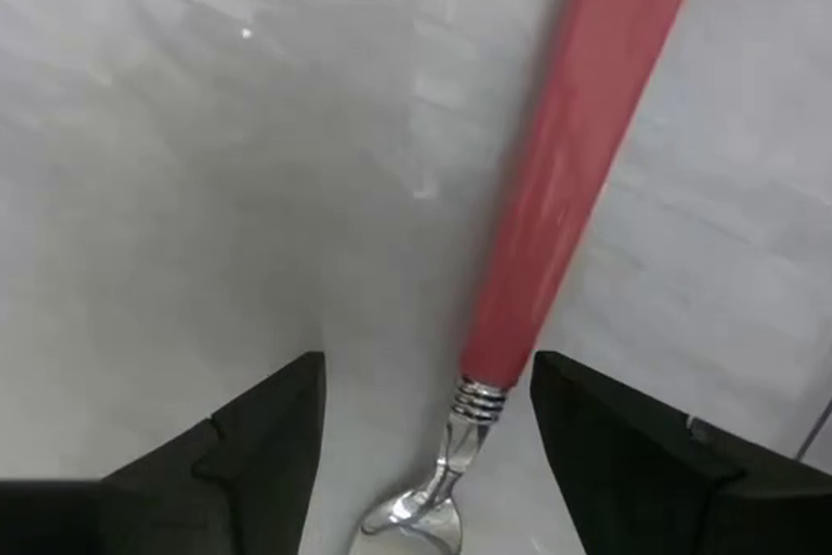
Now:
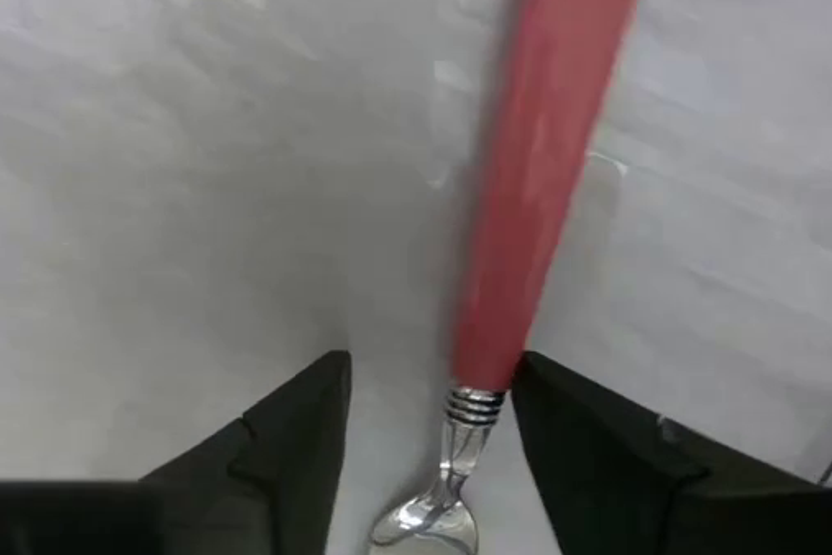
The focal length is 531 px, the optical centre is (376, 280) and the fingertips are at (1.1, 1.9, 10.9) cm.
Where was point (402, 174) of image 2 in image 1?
[384, 184]
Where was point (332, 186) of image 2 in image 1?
[314, 193]
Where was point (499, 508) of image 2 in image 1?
[485, 508]
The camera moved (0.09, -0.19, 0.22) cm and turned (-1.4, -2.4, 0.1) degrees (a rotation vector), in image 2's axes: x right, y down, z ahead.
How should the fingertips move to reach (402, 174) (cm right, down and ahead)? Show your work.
Match in image 1: (384, 184)
Lens distortion: small
With the camera's turn undone = (384, 184) rotated by (1.4, 2.4, -0.1) degrees = (406, 170)
Parallax in x = 406 - 402 = 4 px, too small to triangulate
Depth ≈ 9.0 cm
Right of the camera = (x - centre x) × depth / focal length = (402 - 376) × 9.0 / 531 = 0.4 cm
Down from the camera = (y - centre y) × depth / focal length = (174 - 280) × 9.0 / 531 = -1.8 cm
From the fingertips = (right, down, depth) - fingertips = (0.4, -1.8, 9.0) - (1.1, 1.9, 10.9) = (-0.7, -3.7, -1.9) cm
Between the fingers? no
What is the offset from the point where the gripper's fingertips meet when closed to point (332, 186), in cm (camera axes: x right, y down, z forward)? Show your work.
Match in image 1: (314, 193)
Lens distortion: small
With the camera's turn undone = (314, 193) rotated by (1.4, 2.4, -0.1) degrees = (336, 180)
Parallax in y = 180 - 186 = -6 px, too small to triangulate
Depth ≈ 9.0 cm
Right of the camera = (x - centre x) × depth / focal length = (332 - 376) × 9.0 / 531 = -0.7 cm
Down from the camera = (y - centre y) × depth / focal length = (186 - 280) × 9.0 / 531 = -1.6 cm
From the fingertips = (right, down, depth) - fingertips = (-0.7, -1.6, 9.0) - (1.1, 1.9, 10.9) = (-1.8, -3.5, -1.9) cm
Between the fingers? no
